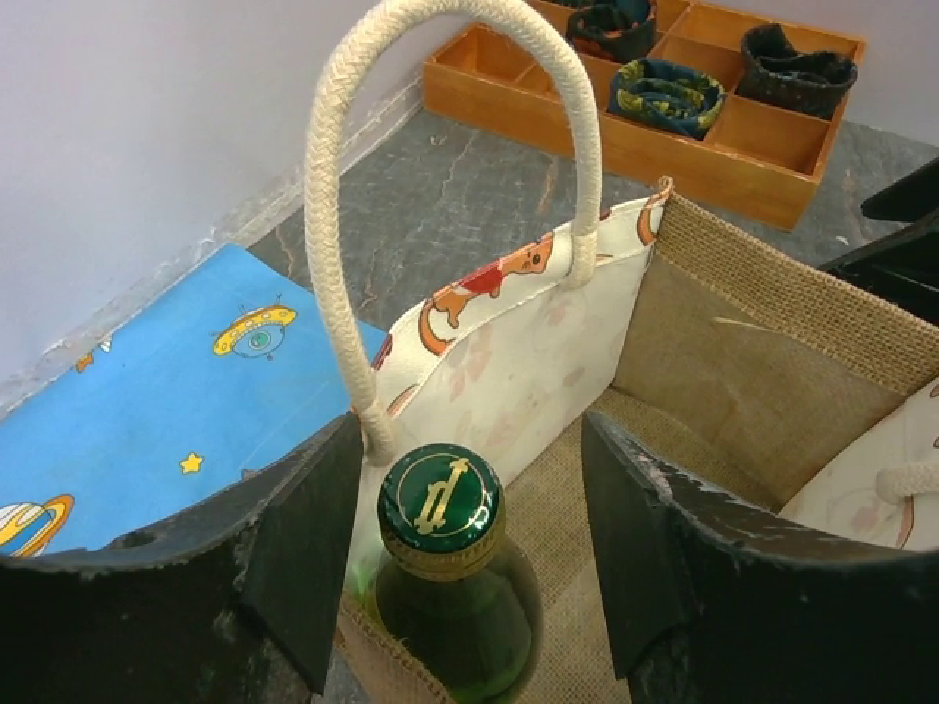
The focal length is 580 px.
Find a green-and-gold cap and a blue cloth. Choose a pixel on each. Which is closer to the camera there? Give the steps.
Green-and-gold cap: pixel (442, 512), depth: about 11.7 cm
Blue cloth: pixel (220, 377), depth: about 35.1 cm
Depths: 11.7 < 35.1
Closer to the camera: green-and-gold cap
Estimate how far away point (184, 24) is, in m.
0.332
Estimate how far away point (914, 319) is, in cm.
19.7
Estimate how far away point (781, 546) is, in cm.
6.7
